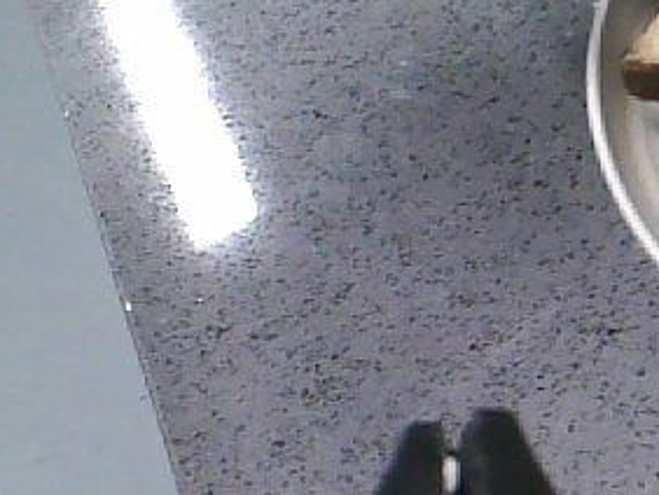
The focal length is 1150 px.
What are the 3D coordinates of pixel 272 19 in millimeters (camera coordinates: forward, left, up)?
(510, 25, 101)

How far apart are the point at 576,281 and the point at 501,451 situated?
0.954 feet

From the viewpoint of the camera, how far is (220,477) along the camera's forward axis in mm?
389

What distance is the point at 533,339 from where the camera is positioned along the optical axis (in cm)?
37.8

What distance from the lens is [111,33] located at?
540 mm

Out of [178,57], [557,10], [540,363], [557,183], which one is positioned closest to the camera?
[540,363]

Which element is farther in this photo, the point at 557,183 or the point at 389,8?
the point at 389,8

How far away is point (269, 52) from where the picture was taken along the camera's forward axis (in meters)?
0.50

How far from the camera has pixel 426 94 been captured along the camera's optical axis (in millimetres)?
456

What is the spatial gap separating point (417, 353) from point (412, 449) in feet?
0.94

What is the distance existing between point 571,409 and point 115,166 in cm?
22.6

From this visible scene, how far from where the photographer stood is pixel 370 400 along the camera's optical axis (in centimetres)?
38.7

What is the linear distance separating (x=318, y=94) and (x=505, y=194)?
0.10 meters

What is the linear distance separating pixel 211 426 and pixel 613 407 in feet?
0.45

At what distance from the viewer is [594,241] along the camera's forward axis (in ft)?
1.28

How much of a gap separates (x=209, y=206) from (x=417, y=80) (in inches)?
3.82

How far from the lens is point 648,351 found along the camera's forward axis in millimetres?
362

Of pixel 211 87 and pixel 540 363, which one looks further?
pixel 211 87

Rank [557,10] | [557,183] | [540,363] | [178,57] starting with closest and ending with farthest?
[540,363]
[557,183]
[557,10]
[178,57]

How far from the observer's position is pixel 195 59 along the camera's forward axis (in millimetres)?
511

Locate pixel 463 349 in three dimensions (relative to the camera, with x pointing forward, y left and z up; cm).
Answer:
(38.6, -4.5, -3.4)

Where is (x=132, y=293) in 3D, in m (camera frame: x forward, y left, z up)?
(0.448, 0.074, -0.017)
